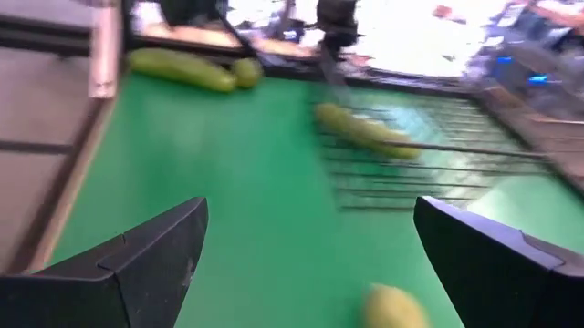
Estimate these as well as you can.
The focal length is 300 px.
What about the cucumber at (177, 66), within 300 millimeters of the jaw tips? no
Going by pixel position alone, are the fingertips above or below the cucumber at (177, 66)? below
